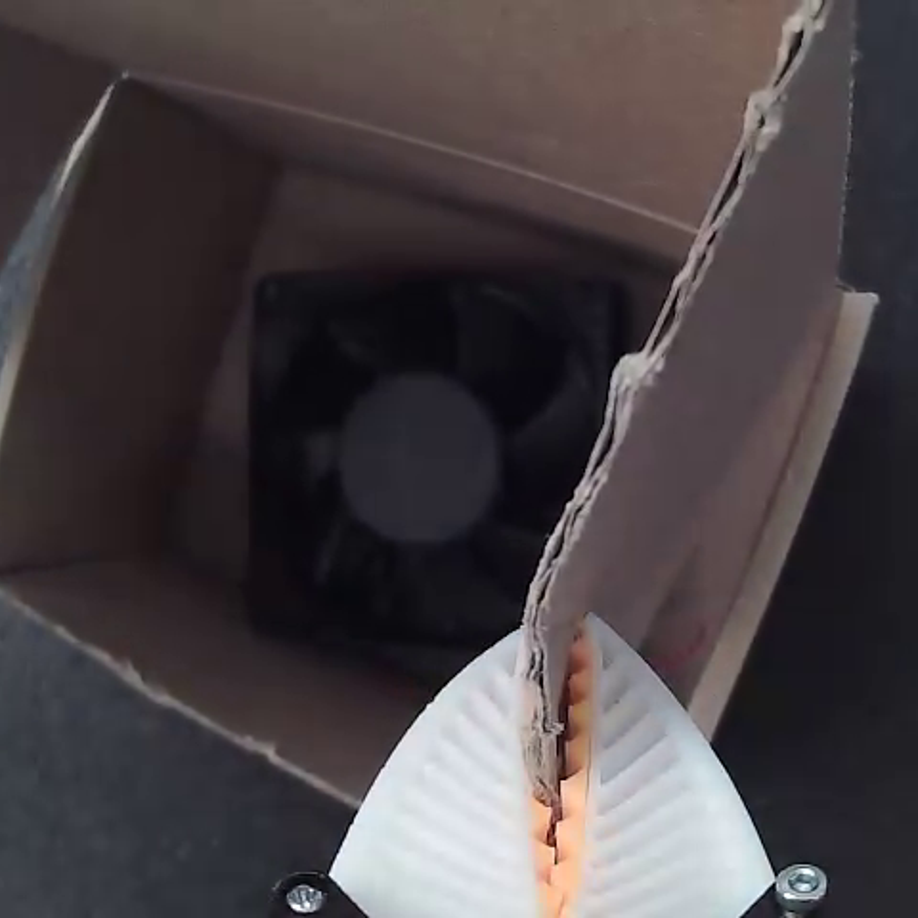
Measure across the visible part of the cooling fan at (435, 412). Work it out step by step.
Actual size ≈ 9.0 cm
Edges: (433, 647), (437, 276)
Size in the image = √((437 − 433)² + (647 − 276)²) = 371 px
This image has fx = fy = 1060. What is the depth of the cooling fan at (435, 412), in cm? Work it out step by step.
Distance = focal length × actual size ÷ size in the image = 1060 × 9.0 ÷ 371 = 25.7 cm
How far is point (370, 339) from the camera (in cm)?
25.3
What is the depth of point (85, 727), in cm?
31.4
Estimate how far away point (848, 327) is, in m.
0.177
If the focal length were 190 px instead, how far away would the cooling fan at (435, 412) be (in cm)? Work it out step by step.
Distance = focal length × actual size ÷ size in the image = 190 × 9.0 ÷ 371 = 4.6 cm
